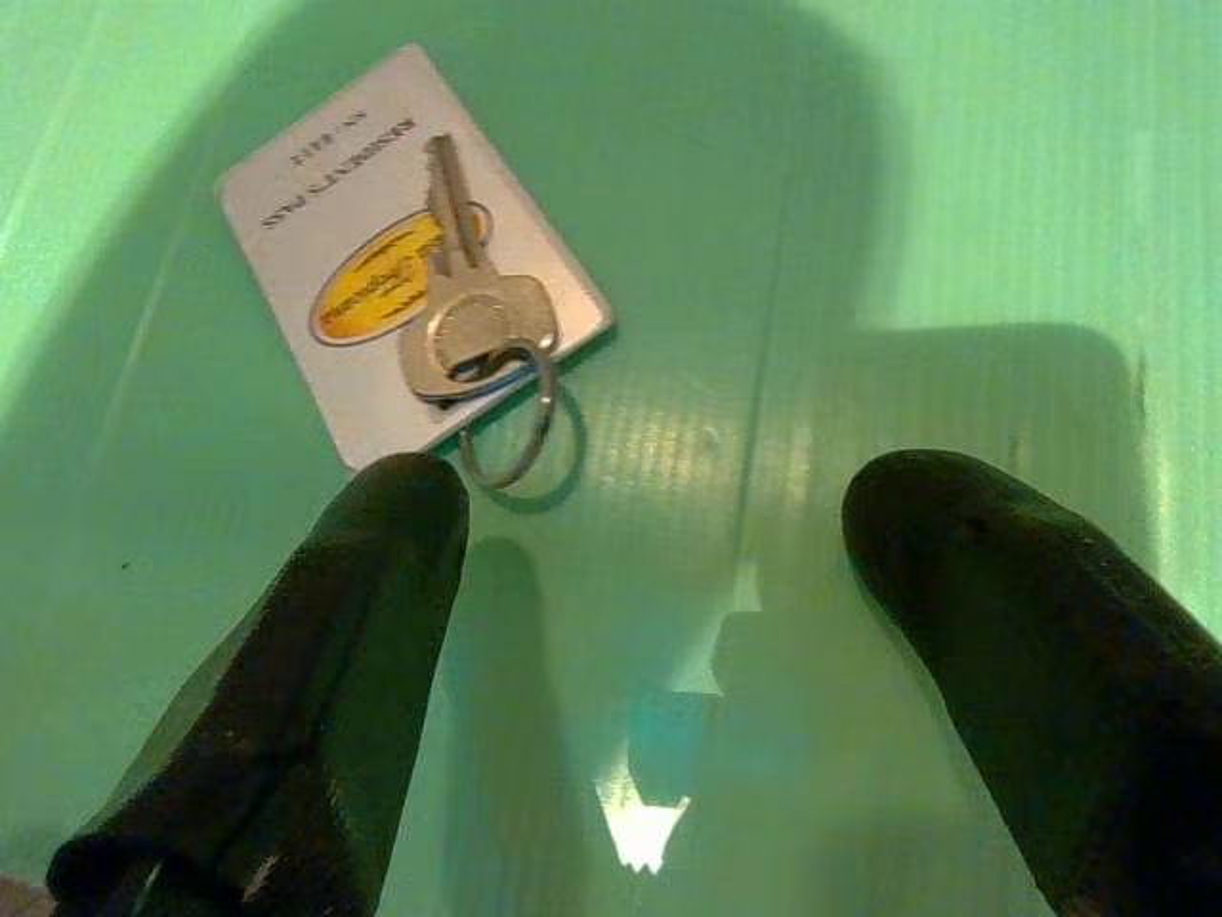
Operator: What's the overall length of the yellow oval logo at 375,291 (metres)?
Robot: 0.028 m
